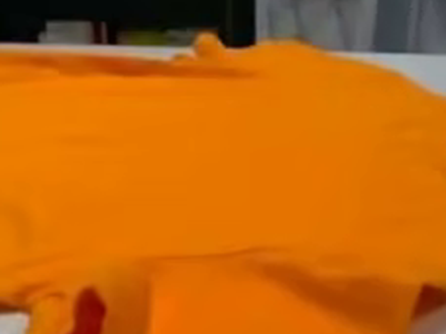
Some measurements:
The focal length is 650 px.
distance from camera to the T-shirt near x=113, y=177: 0.408 meters
camera depth of pixel x=354, y=324: 0.253 meters
pixel x=423, y=7 depth: 1.938 meters
depth order pixel x=52, y=285 vs pixel x=445, y=166 - farther: Pixel x=445, y=166
closest between pixel x=150, y=234 and pixel x=65, y=0: Pixel x=150, y=234
